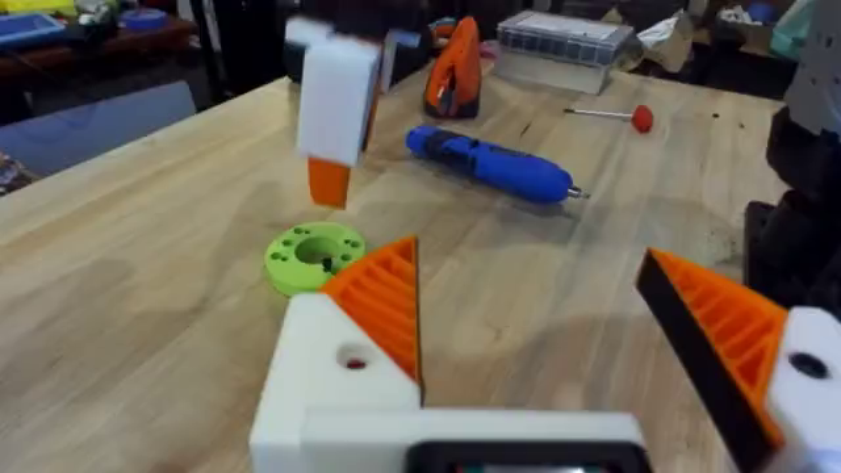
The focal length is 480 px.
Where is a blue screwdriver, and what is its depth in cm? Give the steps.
Position in the image: (509, 170)
Edges: (406, 136), (587, 196)
Size in the image = √((587 − 406)² + (196 − 136)²) = 191 px
Actual size ≈ 22.3 cm
Depth = focal length × actual size ÷ size in the image = 480 × 22.3 ÷ 191 = 56.0 cm
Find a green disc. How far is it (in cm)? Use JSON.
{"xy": [317, 248], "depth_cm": 43.9}
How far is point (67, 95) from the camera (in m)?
1.31
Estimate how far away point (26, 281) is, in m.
0.41
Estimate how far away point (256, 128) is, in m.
0.66
